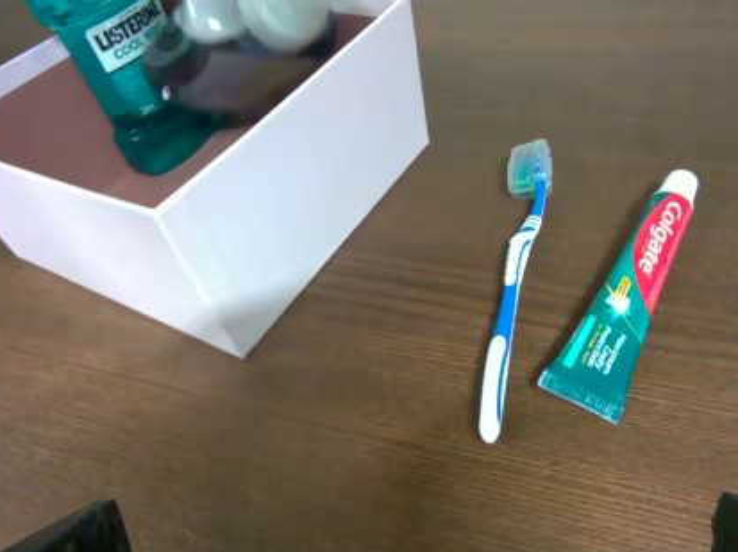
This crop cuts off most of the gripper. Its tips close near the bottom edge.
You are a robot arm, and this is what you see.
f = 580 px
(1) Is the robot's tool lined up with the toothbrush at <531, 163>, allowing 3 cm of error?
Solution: no
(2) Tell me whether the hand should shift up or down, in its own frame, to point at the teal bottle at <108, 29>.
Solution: up
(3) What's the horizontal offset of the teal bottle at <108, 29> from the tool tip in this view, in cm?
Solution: left by 17.0 cm
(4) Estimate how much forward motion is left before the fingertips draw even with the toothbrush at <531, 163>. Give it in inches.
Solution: 10.3 in
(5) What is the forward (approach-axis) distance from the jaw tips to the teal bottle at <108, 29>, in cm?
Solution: 28.9 cm
